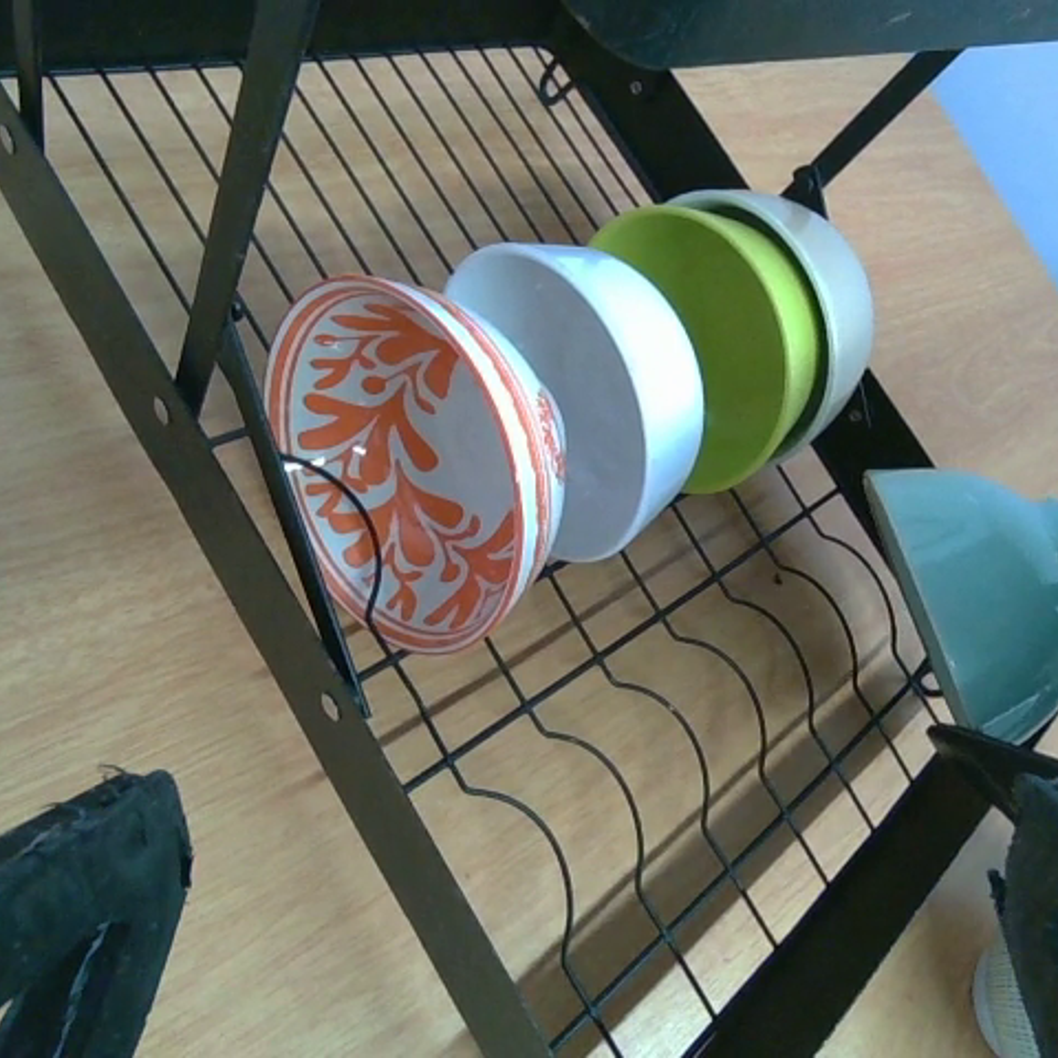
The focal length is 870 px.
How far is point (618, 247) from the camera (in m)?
0.34
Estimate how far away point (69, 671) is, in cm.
25.6
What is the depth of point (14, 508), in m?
0.27
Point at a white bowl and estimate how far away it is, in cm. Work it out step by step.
Location: (591, 325)
Edges: (539, 245), (649, 519)
Apparent span = sqrt((649 - 539)**2 + (519 - 245)**2) = 295 px
Physical span ~ 9.2 cm
Depth = focal length * physical span / apparent span = 870 * 9.2 / 295 = 27.1 cm
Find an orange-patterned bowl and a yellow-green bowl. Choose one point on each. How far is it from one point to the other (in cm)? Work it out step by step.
Orange-patterned bowl: pixel (395, 391), depth ~ 29.6 cm
Yellow-green bowl: pixel (737, 292), depth ~ 30.7 cm
Difference in the image plane ~ 12.5 cm
Depth difference = 30.7 - 29.6 = 1.1 cm
Straight-line distance = sqrt(difference in the image plane**2 + depth difference**2) = sqrt(12.5**2 + 1.1**2) = 12.5 cm
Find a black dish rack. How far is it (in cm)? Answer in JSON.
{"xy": [391, 137], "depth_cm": 39.8}
